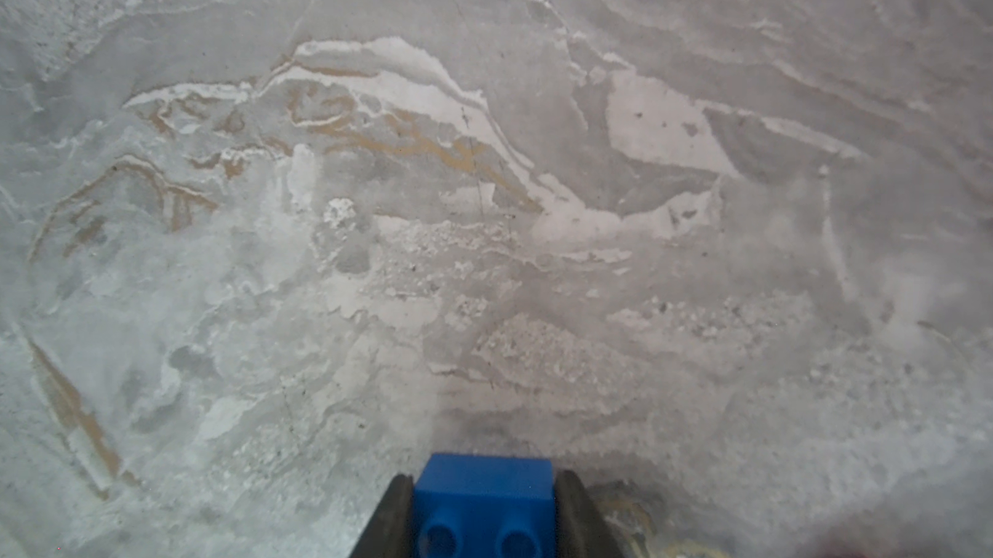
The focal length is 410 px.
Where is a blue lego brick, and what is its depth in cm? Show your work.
Location: (483, 502)
Opposite edges: (413, 544), (555, 547)
Span in the image = √((555 − 413)² + (547 − 544)²) = 142 px
Physical span ≈ 2.7 cm
Depth = focal length × physical span / span in the image = 410 × 2.7 / 142 = 7.8 cm
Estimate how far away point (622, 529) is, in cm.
10.5
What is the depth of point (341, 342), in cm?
11.7
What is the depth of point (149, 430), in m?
0.124
